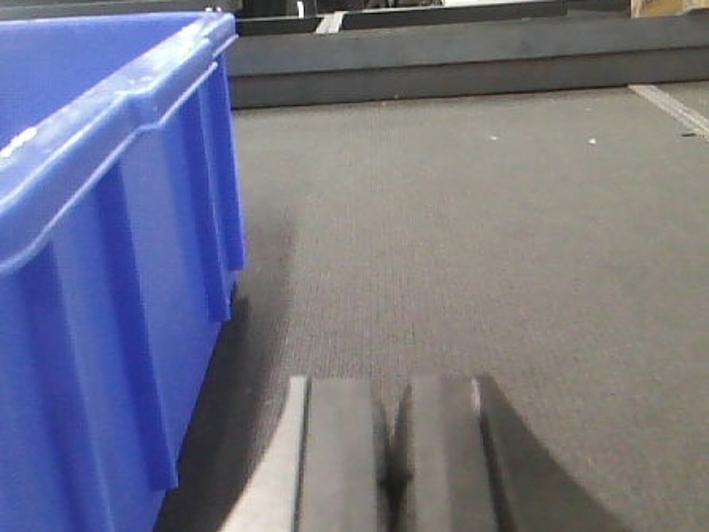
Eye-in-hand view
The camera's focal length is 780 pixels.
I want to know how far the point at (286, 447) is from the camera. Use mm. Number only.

97

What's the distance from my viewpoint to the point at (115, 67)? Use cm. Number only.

46.4

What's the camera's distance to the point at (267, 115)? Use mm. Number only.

920

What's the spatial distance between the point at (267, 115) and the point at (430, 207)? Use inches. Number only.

14.5

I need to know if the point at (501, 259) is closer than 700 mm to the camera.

Yep.

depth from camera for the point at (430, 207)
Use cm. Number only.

61.7

